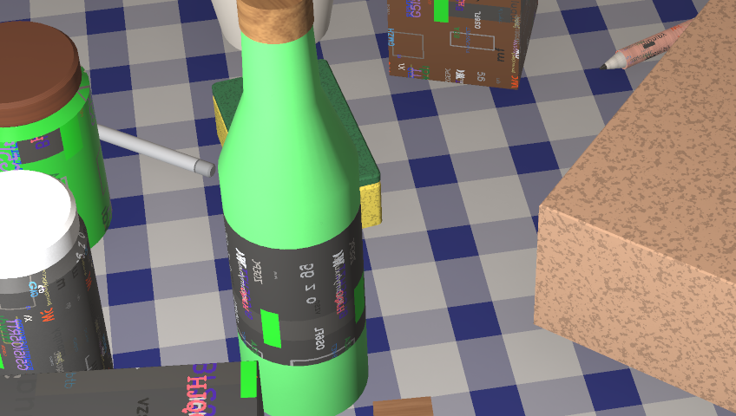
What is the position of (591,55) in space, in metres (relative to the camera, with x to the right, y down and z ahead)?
(0.127, -0.087, 1.037)

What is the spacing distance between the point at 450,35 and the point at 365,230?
130mm

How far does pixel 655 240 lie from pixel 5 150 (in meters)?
0.31

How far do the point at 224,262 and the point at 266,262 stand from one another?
152 millimetres

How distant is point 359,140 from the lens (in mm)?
936

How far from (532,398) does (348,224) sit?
14.2 centimetres

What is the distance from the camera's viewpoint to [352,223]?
782mm

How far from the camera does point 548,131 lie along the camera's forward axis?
0.99 metres

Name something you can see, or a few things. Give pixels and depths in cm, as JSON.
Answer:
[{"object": "bottle", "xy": [293, 220], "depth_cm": 75.8}]

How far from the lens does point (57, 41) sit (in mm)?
883

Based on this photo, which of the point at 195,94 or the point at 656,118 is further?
the point at 195,94

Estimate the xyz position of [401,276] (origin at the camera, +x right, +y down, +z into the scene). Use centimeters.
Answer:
(1.7, 3.5, 91.6)

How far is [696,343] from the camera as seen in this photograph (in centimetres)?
83.0

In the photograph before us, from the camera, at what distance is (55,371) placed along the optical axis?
0.82m

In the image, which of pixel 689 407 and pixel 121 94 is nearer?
pixel 689 407

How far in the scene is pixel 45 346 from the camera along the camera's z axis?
809 mm

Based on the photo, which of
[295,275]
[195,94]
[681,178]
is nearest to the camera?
[295,275]

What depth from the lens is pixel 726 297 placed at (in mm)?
801
